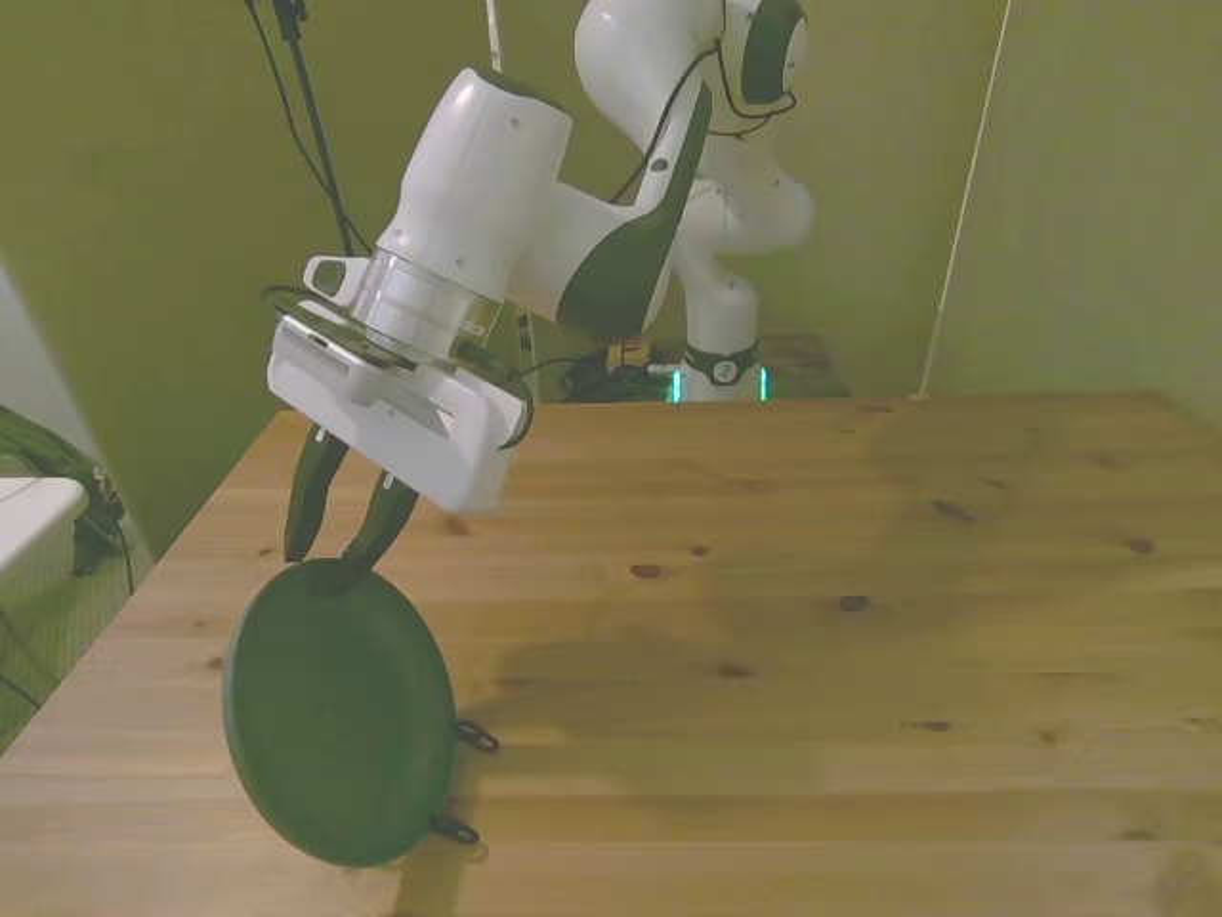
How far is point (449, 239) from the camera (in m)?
0.431
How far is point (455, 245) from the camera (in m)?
0.433
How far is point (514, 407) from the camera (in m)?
0.437
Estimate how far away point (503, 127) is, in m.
0.420
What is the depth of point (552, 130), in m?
0.436
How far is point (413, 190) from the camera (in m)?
0.433
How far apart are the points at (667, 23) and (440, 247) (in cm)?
30.9
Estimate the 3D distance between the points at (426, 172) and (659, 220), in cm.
17.4
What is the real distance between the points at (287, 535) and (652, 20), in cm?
48.0
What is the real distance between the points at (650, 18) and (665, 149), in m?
0.117
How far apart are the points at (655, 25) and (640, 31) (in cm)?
1.4
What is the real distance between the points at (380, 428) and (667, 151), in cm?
30.0
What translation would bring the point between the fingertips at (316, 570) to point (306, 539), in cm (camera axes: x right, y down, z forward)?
-1.3, -1.9, 1.5
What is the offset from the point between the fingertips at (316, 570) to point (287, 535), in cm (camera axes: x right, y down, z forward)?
-1.9, -2.4, -0.1
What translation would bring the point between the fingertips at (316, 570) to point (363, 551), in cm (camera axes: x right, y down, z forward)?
4.3, -1.7, -3.2
